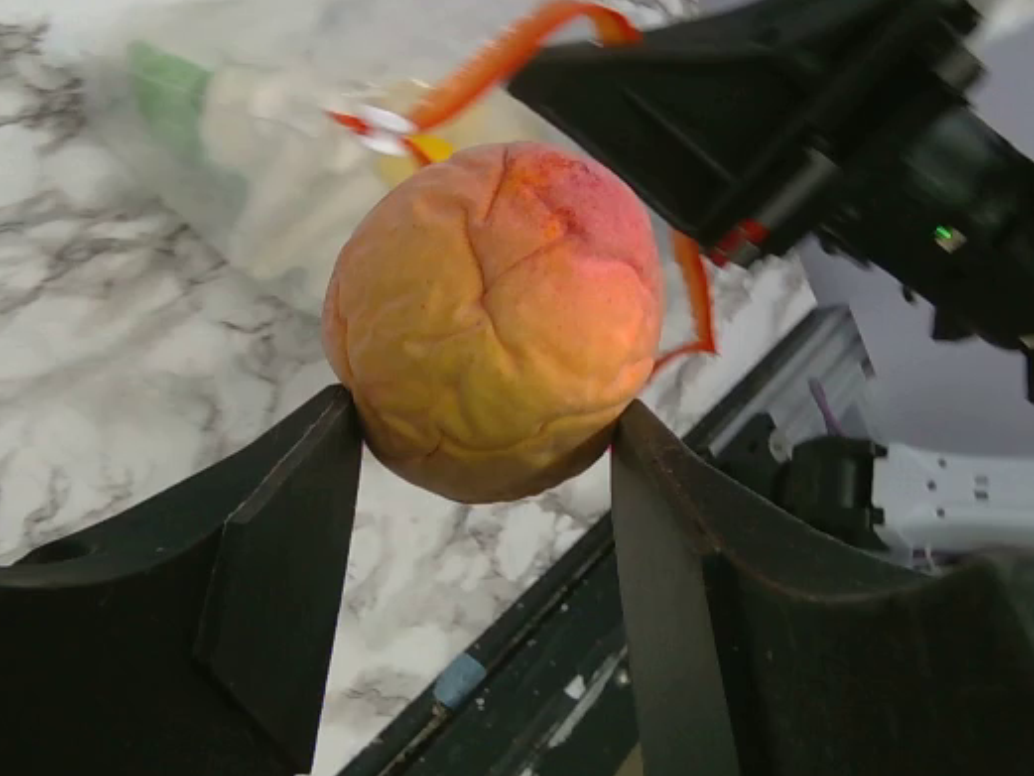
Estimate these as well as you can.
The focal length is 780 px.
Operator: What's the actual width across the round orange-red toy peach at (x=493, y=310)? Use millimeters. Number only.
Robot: 59
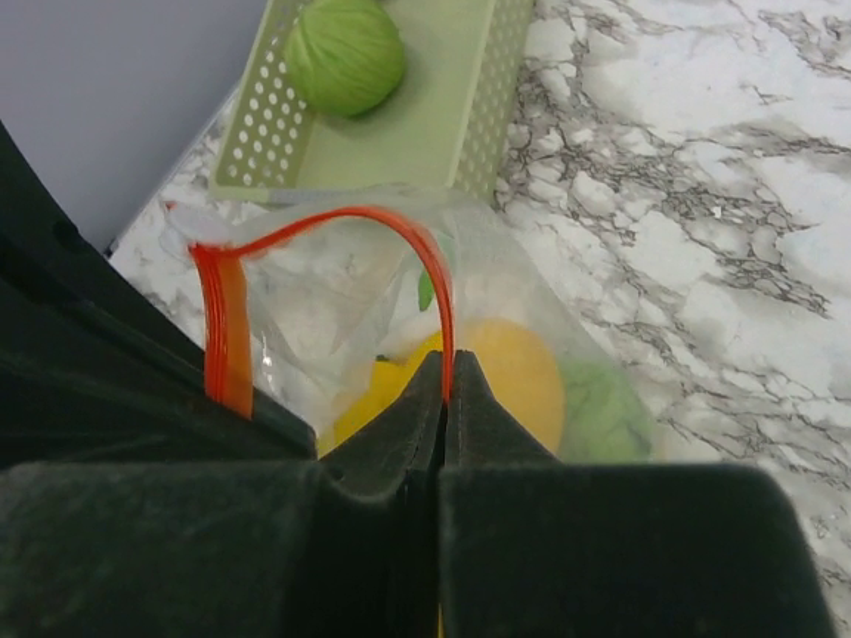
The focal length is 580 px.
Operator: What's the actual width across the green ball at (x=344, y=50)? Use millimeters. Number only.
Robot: 90
